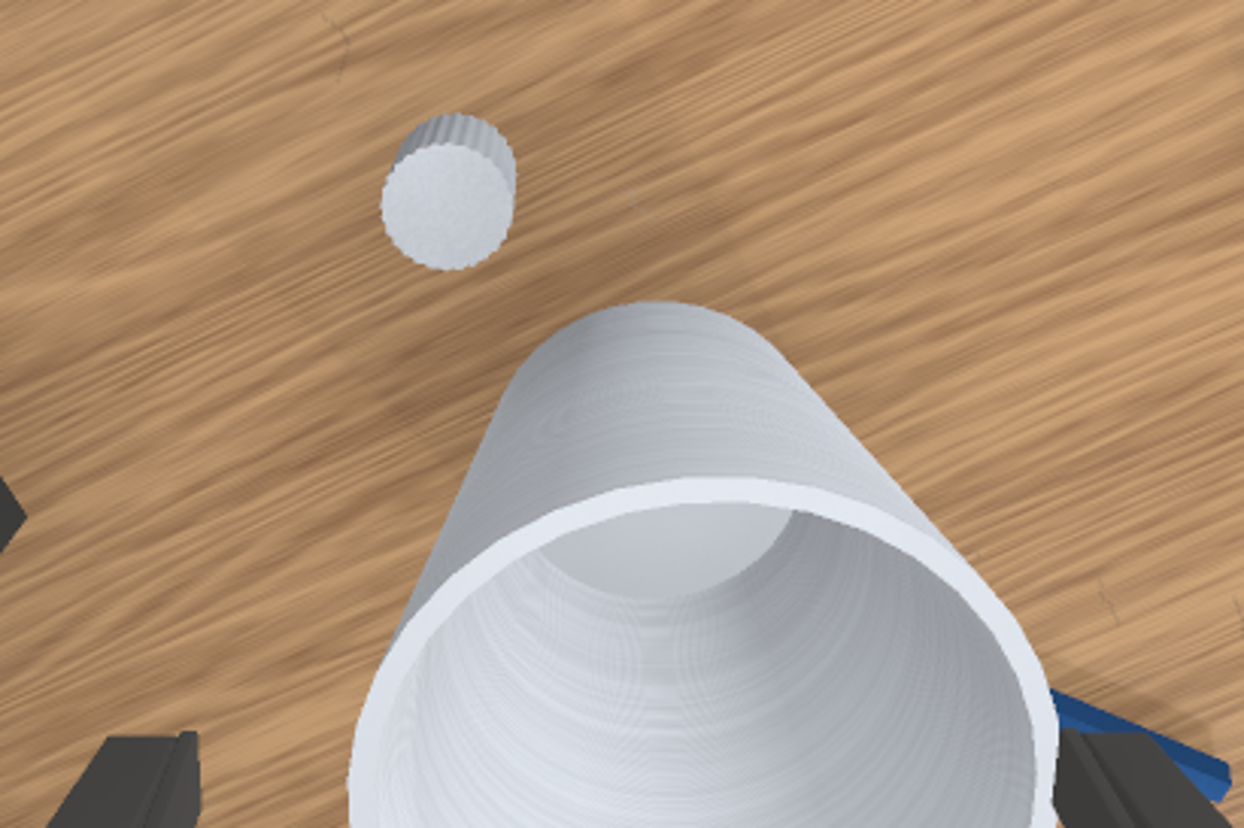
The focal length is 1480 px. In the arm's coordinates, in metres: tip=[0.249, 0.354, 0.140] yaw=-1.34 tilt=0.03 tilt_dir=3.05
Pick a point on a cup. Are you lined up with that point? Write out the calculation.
Cup: at (696, 723)
Spot straight below the gripper: (598, 347)
Offset right in the image ≈ 0.017 m
Offset up in the image ≈ -0.051 m
Image right, in the arm's axes = (cos(yaw), sin(yaw)) = (cos(-1.34), sin(-1.34)) = (0.229, -0.973)
Image up, in the arm's axes = (-sin(yaw), cos(yaw)) = (0.973, 0.229)
Move = offset right * image right + offset up * image up = 0.017 * (0.229, -0.973) + (-0.051) * (0.973, 0.229) = (-0.046, -0.028) m
Goal = tip + move = (0.249, 0.354) + (-0.046, -0.028) = (0.203, 0.326) m
Length of the move = sqrt((-0.046)^2 + (-0.028)^2) = 0.054 m
Lined up (within 0.02 m)? 0.054 >= 0.02, so no
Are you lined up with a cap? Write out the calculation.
Cap: at (450, 192)
Spot straight below the gripper: (598, 347)
Offset right in the image ≈ -0.023 m
Offset up in the image ≈ 0.032 m
Image right, in the arm's axes = (cos(yaw), sin(yaw)) = (cos(-1.34), sin(-1.34)) = (0.229, -0.973)
Image up, in the arm's axes = (-sin(yaw), cos(yaw)) = (0.973, 0.229)
Move = offset right * image right + offset up * image up = -0.023 * (0.229, -0.973) + 0.032 * (0.973, 0.229) = (0.026, 0.030) m
Goal = tip + move = (0.249, 0.354) + (0.026, 0.030) = (0.275, 0.384) m
Length of the move = sqrt(0.026^2 + 0.030^2) = 0.040 m
Lined up (within 0.02 m)? 0.040 >= 0.02, so no
